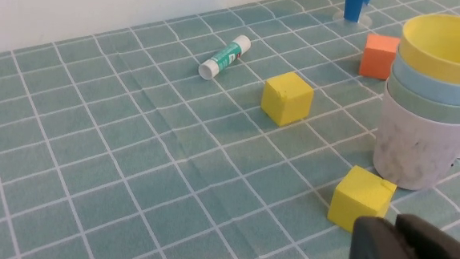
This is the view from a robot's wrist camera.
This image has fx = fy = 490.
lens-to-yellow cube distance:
365 mm
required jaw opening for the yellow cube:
44 mm
